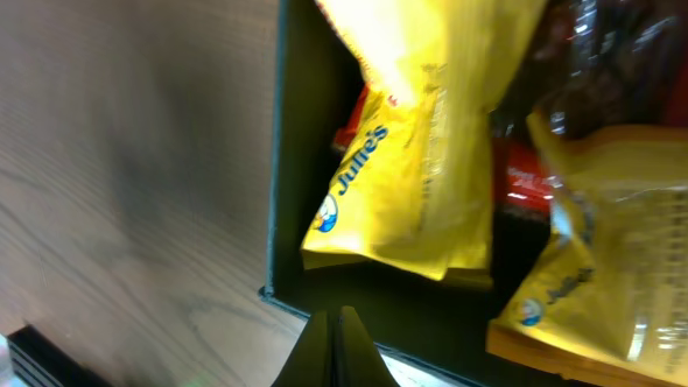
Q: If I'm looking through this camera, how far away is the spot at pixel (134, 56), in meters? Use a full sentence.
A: The estimated depth of the spot at pixel (134, 56) from the camera is 0.225 m.
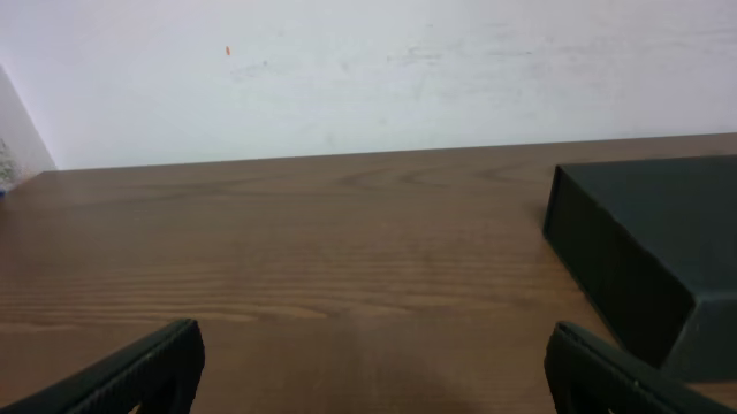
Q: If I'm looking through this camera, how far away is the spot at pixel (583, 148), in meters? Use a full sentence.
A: The estimated depth of the spot at pixel (583, 148) from the camera is 0.579 m.
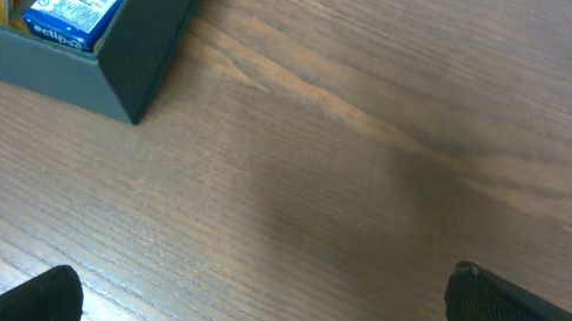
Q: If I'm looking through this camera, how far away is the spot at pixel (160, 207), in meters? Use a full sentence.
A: The estimated depth of the spot at pixel (160, 207) from the camera is 0.226 m.
